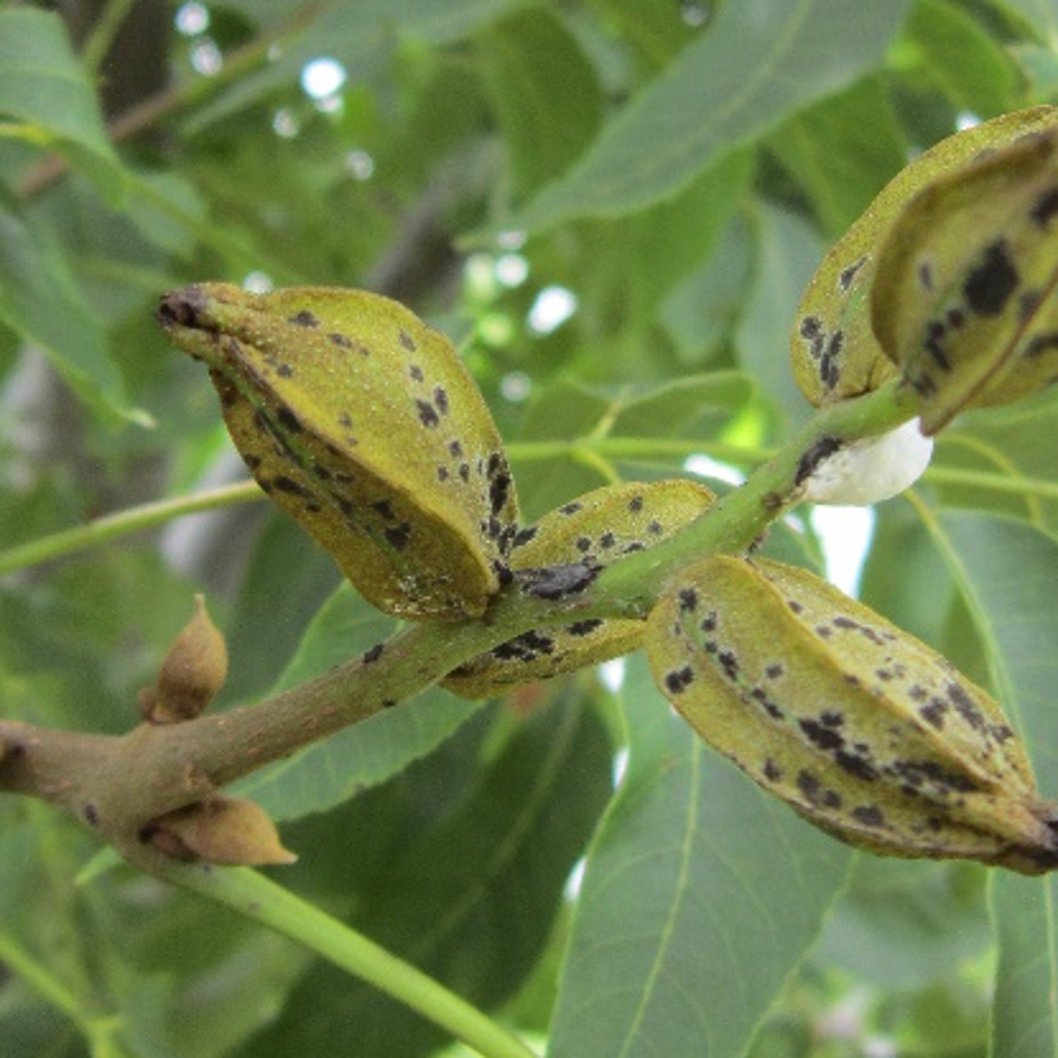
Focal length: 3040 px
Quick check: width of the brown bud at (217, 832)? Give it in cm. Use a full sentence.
The span of the brown bud at (217, 832) from edge to edge is 0.6 cm.
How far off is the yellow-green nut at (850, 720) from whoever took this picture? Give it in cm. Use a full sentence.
The estimated depth of the yellow-green nut at (850, 720) from the camera is 23.4 cm.
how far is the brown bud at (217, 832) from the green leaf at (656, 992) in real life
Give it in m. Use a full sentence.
The 3D distance between the green leaf at (656, 992) and the brown bud at (217, 832) comes to 0.064 m.
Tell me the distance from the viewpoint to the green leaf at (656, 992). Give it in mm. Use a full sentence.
Relative to the camera, the green leaf at (656, 992) sits at a depth of 316 mm.
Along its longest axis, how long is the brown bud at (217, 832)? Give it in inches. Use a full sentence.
Tip to tip, the brown bud at (217, 832) measures about 0.5 in.
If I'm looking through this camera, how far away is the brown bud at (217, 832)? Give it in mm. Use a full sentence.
From where the picture was taken, the brown bud at (217, 832) is about 271 mm away.
